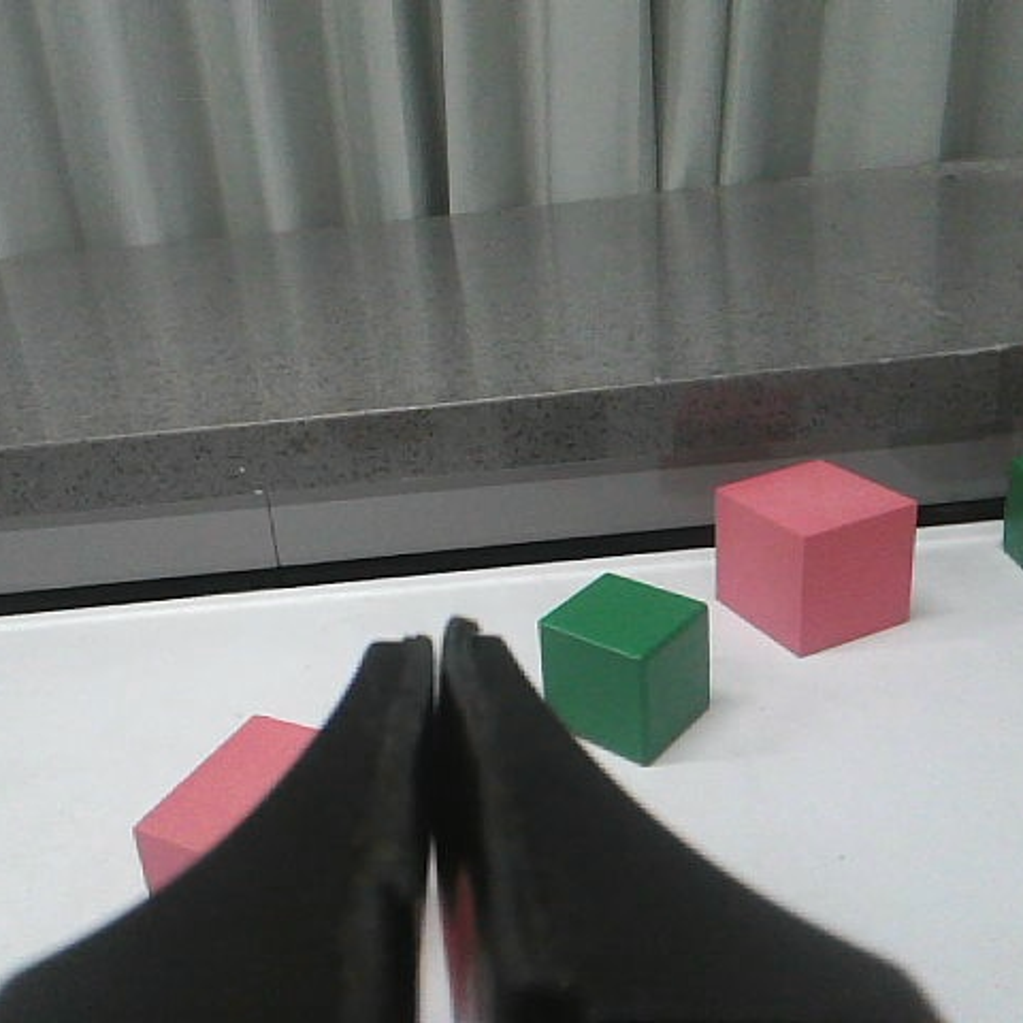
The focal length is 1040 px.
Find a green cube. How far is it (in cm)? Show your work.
Location: (625, 668)
Edges: (623, 578), (623, 755)
Apparent size = 755 - 578 = 177 px
Real size: about 7.2 cm
Depth = focal length * real size / apparent size = 1040 * 7.2 / 177 = 42.3 cm
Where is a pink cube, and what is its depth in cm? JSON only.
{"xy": [222, 802], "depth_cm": 32.3}
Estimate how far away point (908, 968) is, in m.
0.312
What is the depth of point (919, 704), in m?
0.424
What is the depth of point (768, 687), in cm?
44.5
